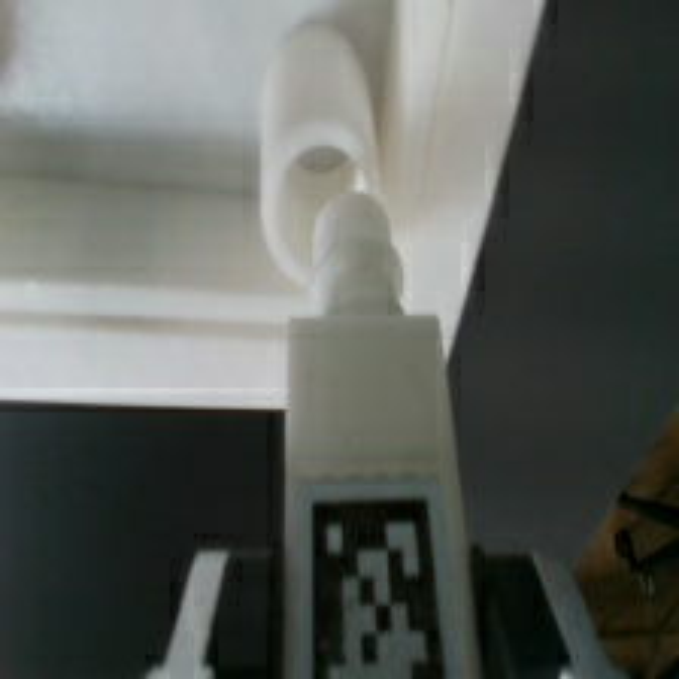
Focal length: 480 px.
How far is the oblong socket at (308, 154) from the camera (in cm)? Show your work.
Physical span ≈ 2.9 cm
Edges: (263, 153), (378, 156)
Apparent span = √((378 − 263)² + (156 − 153)²) = 115 px
Distance from the camera = focal length × physical span / apparent span = 480 × 2.9 / 115 = 12.1 cm
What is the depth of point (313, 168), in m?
0.140
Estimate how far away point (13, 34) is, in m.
0.122
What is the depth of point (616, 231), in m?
0.180
